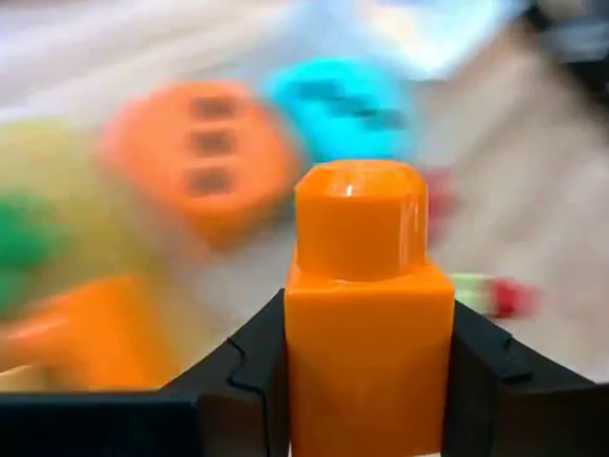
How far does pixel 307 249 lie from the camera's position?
0.276 feet

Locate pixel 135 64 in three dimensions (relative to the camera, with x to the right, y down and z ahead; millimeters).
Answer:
(-127, -123, 311)

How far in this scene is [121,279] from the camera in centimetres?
22.1

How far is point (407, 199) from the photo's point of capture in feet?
0.257

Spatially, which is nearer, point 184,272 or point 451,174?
point 184,272

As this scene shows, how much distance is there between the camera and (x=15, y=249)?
212 millimetres

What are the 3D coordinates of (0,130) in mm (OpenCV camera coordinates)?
(-190, -62, 261)

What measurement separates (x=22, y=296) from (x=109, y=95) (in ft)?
0.485

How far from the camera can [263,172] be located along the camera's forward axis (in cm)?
21.6

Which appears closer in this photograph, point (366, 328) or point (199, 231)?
point (366, 328)

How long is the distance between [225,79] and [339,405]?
0.307m

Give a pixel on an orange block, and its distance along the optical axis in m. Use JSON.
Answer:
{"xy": [366, 311], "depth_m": 0.076}

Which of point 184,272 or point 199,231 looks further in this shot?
point 184,272

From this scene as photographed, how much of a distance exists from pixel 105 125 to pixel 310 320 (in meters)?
0.265

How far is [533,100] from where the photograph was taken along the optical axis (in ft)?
1.566

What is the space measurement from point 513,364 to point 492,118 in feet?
1.428

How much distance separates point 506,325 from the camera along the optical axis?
34.4 cm

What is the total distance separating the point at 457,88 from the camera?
17.16 inches
